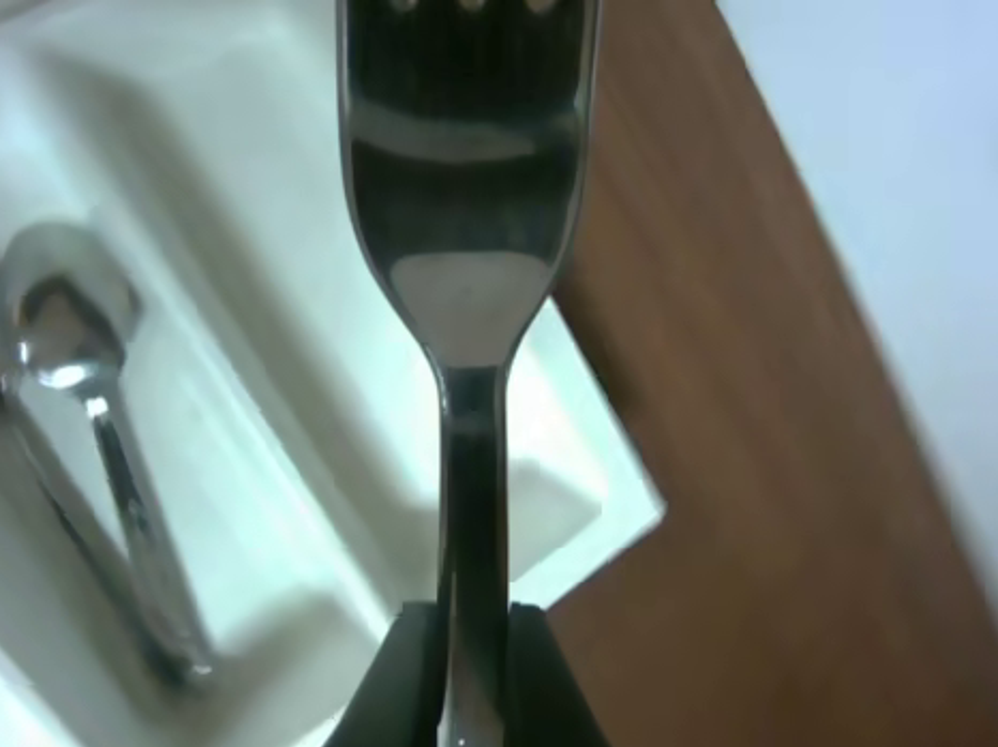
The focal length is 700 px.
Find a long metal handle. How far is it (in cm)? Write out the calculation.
Pixel: (155, 563)
Edge pixels: (94, 396), (194, 683)
Size in pixels = √((194 − 94)² + (683 − 396)²) = 304 px
Physical size ≈ 11.7 cm
Distance = focal length × physical size / size in pixels = 700 × 11.7 / 304 = 26.9 cm
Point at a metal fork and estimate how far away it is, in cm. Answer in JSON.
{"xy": [467, 73], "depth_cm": 7.6}
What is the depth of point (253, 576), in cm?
27.9
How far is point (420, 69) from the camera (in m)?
0.07
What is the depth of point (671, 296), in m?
0.35
